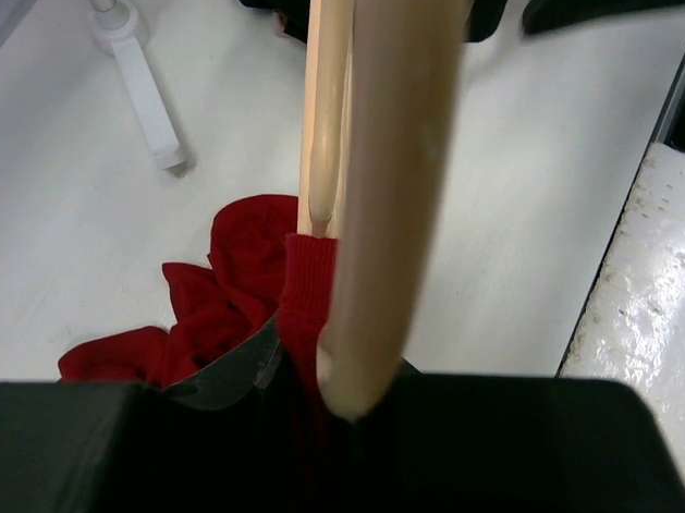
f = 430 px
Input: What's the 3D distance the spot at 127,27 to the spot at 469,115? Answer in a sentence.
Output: The actual distance between the spot at 127,27 and the spot at 469,115 is close to 38.4 centimeters.
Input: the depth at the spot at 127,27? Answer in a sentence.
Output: The camera's distance to the spot at 127,27 comes out to 45.4 centimeters.
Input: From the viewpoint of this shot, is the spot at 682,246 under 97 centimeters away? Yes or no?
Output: yes
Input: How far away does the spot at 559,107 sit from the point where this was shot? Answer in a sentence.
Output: The camera is separated from the spot at 559,107 by 48.1 centimeters.
